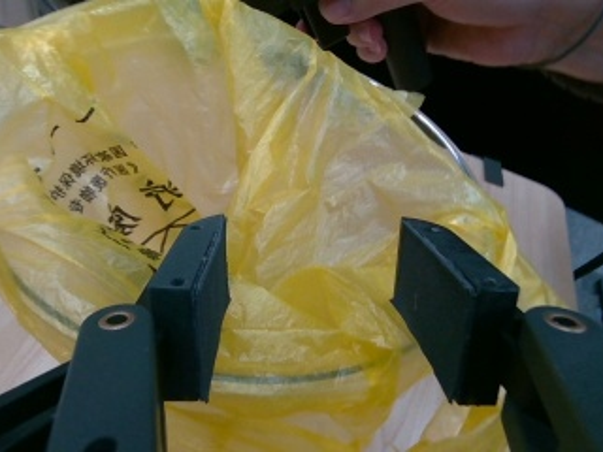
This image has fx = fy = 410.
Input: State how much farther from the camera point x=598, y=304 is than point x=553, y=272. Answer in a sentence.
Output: It's 35.0 inches farther away.
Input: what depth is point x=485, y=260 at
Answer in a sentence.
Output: It's about 3.2 inches away.
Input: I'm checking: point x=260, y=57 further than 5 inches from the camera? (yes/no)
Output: Yes
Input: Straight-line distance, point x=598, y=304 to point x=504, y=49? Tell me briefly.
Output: Around 52.4 inches.
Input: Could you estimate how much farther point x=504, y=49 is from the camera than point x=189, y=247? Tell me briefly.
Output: Something like 5.7 inches.
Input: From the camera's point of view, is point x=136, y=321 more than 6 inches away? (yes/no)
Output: No
